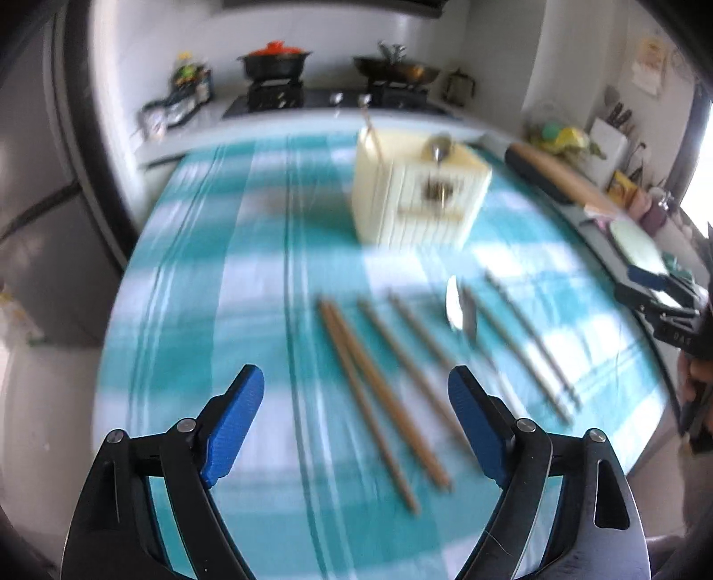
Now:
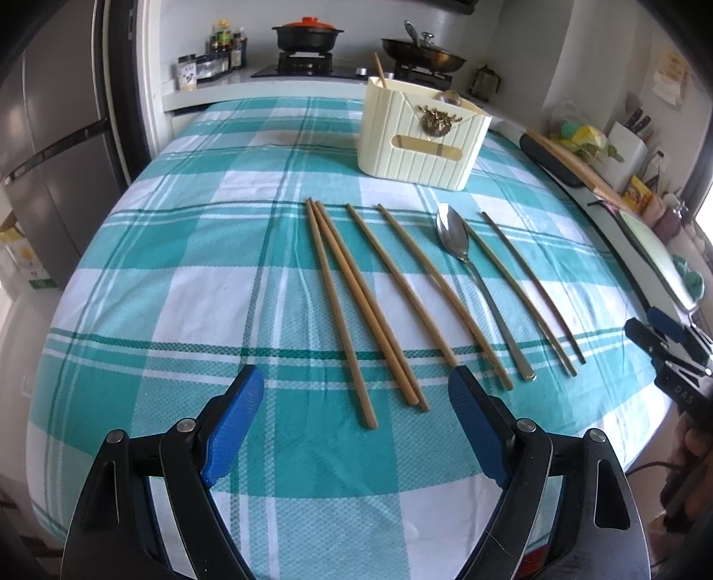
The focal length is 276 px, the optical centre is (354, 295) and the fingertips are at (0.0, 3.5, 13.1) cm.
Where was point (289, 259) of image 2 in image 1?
[319, 379]
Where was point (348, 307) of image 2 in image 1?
[380, 414]
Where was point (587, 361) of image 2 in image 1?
[584, 405]
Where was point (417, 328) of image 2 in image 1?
[440, 423]
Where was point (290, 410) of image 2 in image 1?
[354, 511]
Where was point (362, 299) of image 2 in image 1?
[389, 402]
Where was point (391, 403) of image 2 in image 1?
[429, 493]
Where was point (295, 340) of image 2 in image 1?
[344, 456]
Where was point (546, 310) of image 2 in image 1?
[547, 367]
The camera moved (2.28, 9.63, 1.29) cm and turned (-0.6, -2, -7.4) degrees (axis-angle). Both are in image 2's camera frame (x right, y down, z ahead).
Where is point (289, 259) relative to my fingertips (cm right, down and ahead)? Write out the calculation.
Same point in image 1: (319, 379)
Lens distortion: small
Without the rotation = (319, 379) rotated by (0.6, 2, 7.4) degrees = (319, 371)
Shift in y = 371 − 259 = 112 px
Pixels from centre = 371 − 295 = 76 px
Depth = (focal length × move down − pixels from centre × move ahead) ÷ shift = (276 × 9.63 − 76 × 1.29) ÷ 112 = (2657.88 − 98.04) ÷ 112 = 2559.84 ÷ 112 = 22.9 cm
Right of the camera = (x − centre x) × depth ÷ focal length = (289 − 354) × 22.9 ÷ 276 = -5.4 cm
Down from the camera = (y − centre y) × depth ÷ focal length = (259 − 295) × 22.9 ÷ 276 = -3.0 cm
From the fingertips = (right, down, depth) − fingertips = (-5.4, -3.0, 22.9) − (0.0, 3.5, 13.1) = (-5.4, -6.5, 9.8) cm
Between the fingers? no
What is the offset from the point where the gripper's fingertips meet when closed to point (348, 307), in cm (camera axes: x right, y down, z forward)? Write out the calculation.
Same point in image 1: (380, 414)
Lens distortion: too large to triangulate
Depth by eye ≈ 20.8 cm
Right of the camera = (x − centre x) × depth ÷ focal length = (348 − 354) × 20.8 ÷ 276 = -0.5 cm
Down from the camera = (y − centre y) × depth ÷ focal length = (307 − 295) × 20.8 ÷ 276 = 0.9 cm
From the fingertips = (right, down, depth) − fingertips = (-0.5, 0.9, 20.8) − (0.0, 3.5, 13.1) = (-0.5, -2.6, 7.7) cm
Between the fingers? no
